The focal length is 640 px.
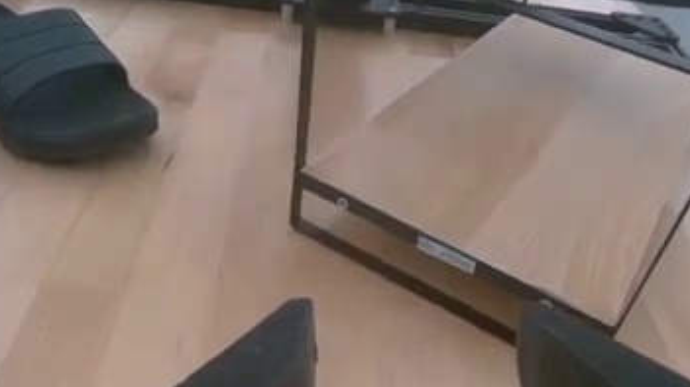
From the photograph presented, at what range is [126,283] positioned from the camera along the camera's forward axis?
0.361 meters

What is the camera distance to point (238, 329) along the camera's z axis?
1.132 feet

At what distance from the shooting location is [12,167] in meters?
0.431

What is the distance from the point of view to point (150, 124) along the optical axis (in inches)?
17.93

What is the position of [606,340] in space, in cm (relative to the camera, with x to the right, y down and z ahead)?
(3.6, 2.0, 8.6)

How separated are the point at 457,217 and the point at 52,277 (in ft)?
0.767

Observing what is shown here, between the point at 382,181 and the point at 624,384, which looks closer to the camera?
the point at 624,384

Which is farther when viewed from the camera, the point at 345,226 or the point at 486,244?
the point at 345,226

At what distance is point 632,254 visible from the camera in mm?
361

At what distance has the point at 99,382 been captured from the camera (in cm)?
30.8

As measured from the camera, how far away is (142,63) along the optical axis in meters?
0.568

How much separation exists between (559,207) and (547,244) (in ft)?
0.125

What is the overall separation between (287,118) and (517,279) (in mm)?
258

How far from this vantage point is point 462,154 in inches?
16.61

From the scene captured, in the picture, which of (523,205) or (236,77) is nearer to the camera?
(523,205)

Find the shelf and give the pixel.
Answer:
[547, 134]

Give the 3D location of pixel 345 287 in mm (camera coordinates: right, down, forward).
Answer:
(0, 57, 382)

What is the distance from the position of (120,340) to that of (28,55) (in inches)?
9.02
